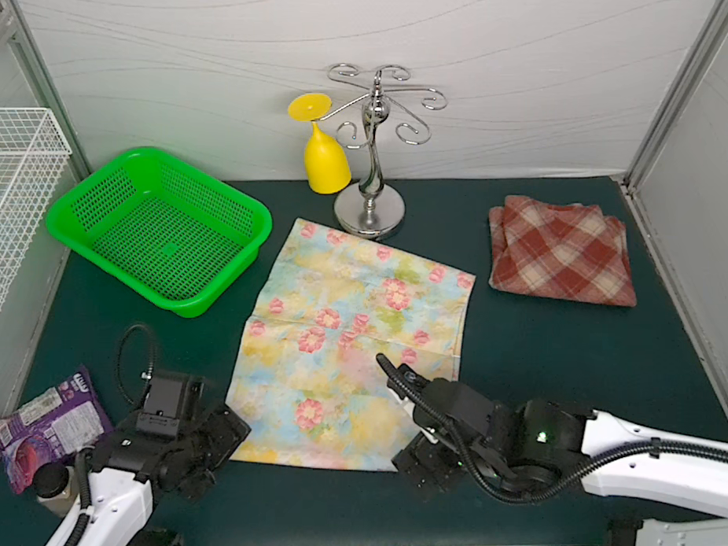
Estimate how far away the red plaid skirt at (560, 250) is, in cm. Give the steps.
Opposite edges: (489, 241), (631, 259)
True span ~ 26.2 cm
Span in the image = sqrt((631 - 489)**2 + (259 - 241)**2) = 143 px
Focal length ~ 580 px
Depth = focal length * true span / span in the image = 580 * 26.2 / 143 = 106.3 cm
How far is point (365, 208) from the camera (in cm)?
117.2
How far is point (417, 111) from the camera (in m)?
0.953
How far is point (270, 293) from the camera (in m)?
1.053
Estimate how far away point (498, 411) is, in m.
0.595
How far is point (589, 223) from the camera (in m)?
1.118
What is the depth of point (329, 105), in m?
0.965
